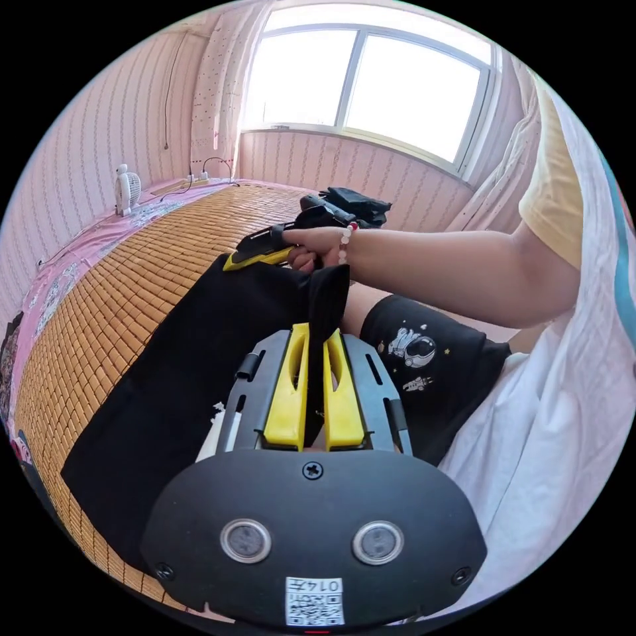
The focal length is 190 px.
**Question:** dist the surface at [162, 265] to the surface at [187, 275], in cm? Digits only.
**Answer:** 11.8

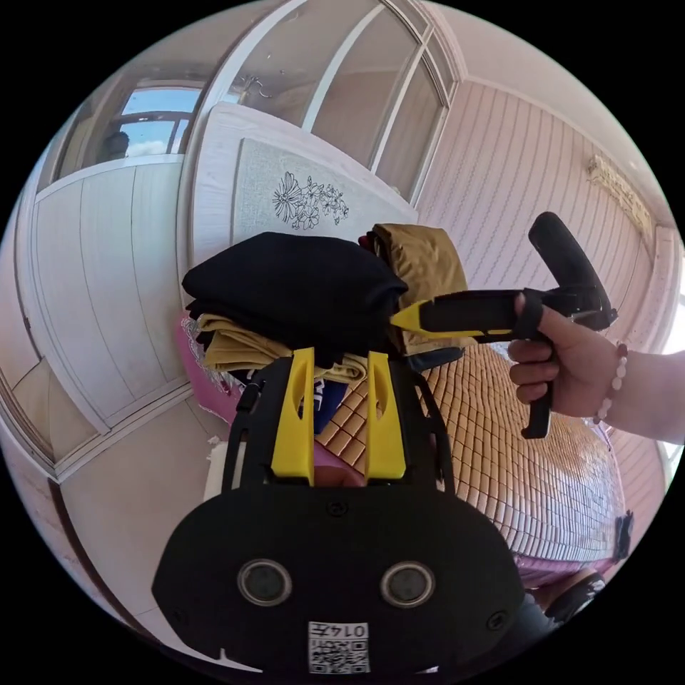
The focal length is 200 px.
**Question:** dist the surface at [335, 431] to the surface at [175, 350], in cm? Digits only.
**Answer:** 76.0

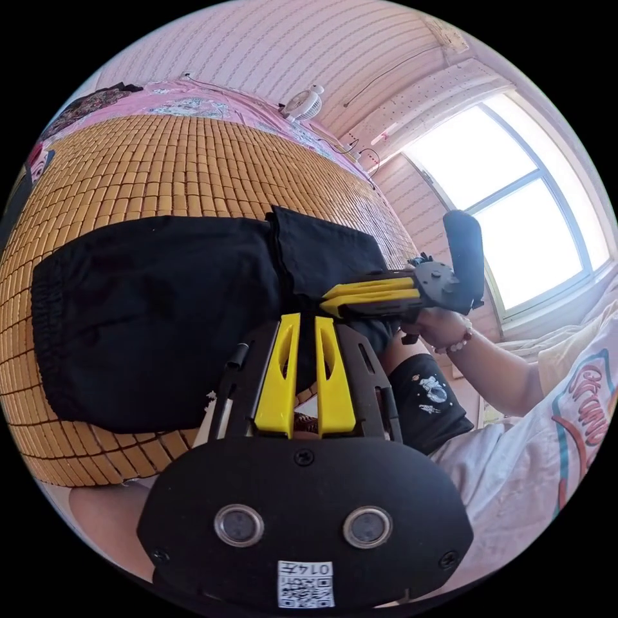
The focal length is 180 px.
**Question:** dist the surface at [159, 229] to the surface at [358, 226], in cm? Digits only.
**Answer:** 55.8

